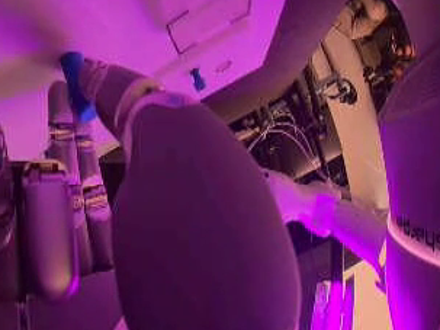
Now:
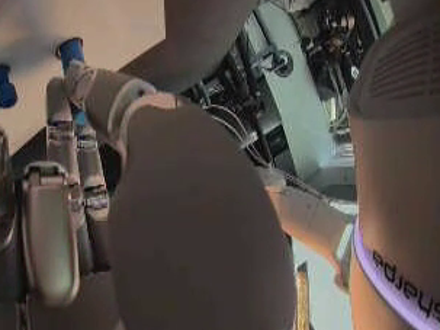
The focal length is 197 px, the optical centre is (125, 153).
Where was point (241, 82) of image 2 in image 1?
[306, 106]
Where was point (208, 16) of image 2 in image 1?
[287, 53]
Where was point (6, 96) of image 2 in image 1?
[199, 85]
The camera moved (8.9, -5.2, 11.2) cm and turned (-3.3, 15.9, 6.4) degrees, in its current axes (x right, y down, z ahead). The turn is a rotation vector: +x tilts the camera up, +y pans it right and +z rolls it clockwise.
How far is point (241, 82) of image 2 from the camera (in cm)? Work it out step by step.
Match in image 1: (306, 106)
Lens distortion: too large to triangulate
Estimated depth ~ 52.0 cm
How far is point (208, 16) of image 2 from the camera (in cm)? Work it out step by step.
Match in image 1: (287, 53)
Lens distortion: too large to triangulate
Estimated depth ~ 22.3 cm
